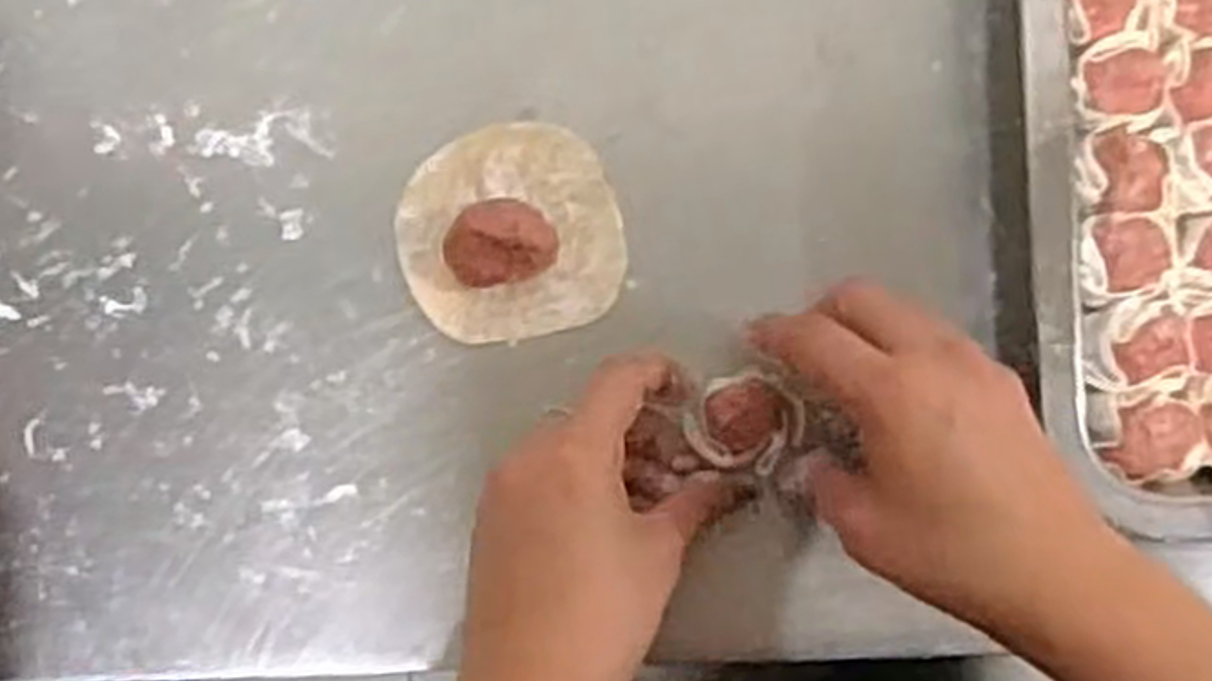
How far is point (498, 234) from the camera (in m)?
0.489
